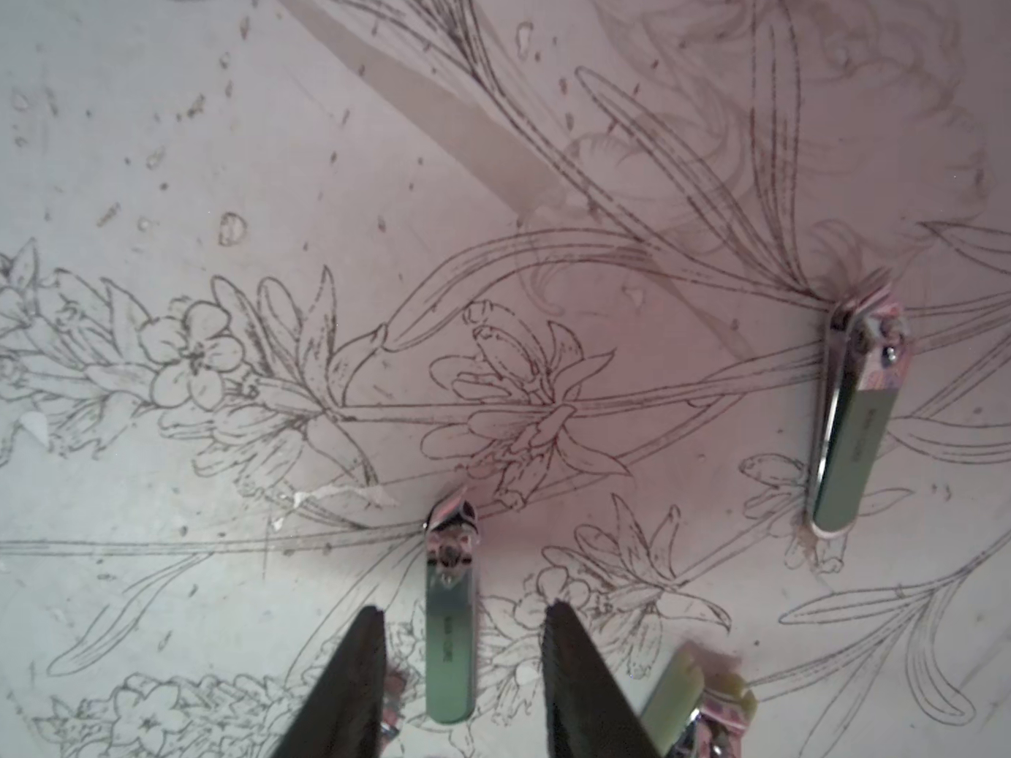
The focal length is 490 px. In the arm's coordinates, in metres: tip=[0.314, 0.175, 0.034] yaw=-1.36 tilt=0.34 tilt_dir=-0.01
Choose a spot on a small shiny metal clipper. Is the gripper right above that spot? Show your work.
Small shiny metal clipper: pixel (868, 338)
Where the gripper would land: (463, 588)
Error right in the picture ≈ 0.087 m
Error up in the picture ≈ 0.053 m
Picture right, in the arm's axes = (cos(yaw), sin(yaw)) = (cos(-1.36), sin(-1.36)) = (0.209, -0.978)
Picture up, in the arm's axes = (-sin(yaw), cos(yaw)) = (0.978, 0.209)
Move = error right · picture right + error up · picture up = 0.087 · (0.209, -0.978) + 0.053 · (0.978, 0.209) = (0.070, -0.074) m
New position = tip + move = (0.314, 0.175) + (0.070, -0.074) = (0.384, 0.101) m
Distance to move = √(0.070² + (-0.074)²) = 0.102 m
Lined up (within 0.02 m)? 0.102 ≥ 0.02, so no
